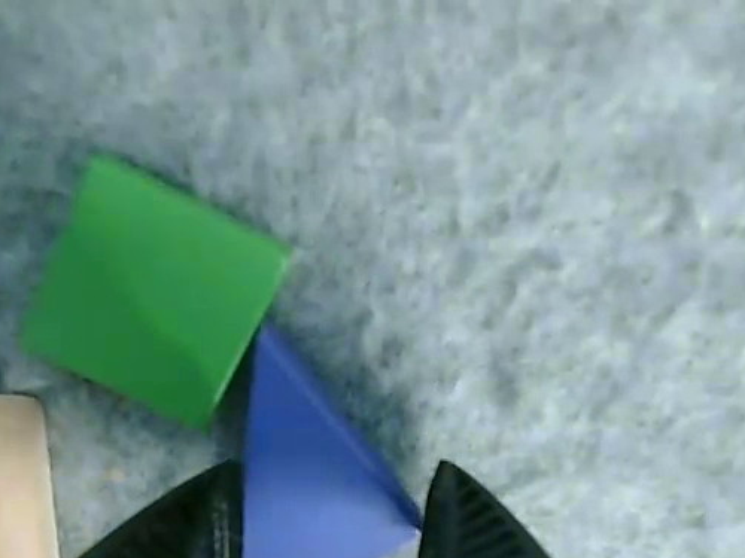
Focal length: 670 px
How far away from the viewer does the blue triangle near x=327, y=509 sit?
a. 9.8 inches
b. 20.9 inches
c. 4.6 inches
c. 4.6 inches

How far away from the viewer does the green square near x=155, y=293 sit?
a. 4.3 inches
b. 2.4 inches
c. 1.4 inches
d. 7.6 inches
a. 4.3 inches

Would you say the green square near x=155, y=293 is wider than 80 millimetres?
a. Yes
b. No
b. No

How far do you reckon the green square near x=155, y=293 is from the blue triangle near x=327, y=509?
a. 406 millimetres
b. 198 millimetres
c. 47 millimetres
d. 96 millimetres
c. 47 millimetres

